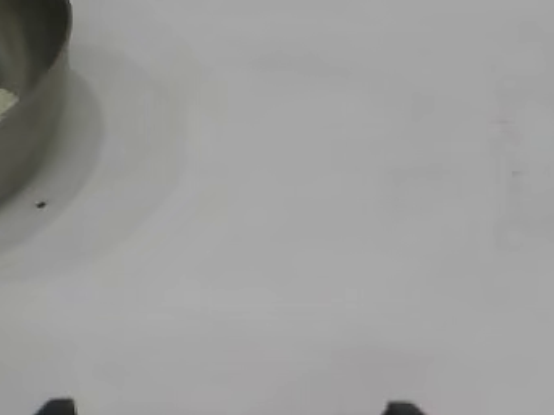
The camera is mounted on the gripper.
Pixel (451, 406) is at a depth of 13.8 inches.
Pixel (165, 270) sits 16.1 inches from the camera.
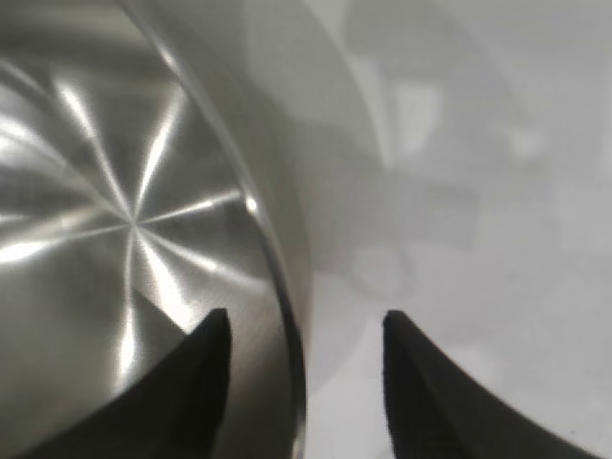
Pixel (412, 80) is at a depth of 7.2 inches.
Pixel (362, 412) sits 8.8 inches from the camera.
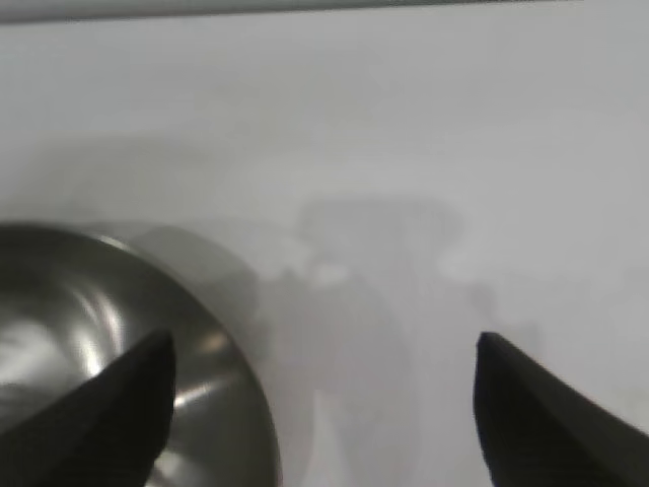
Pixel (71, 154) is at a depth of 12.4 inches.
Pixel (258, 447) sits 11.7 inches from the camera.
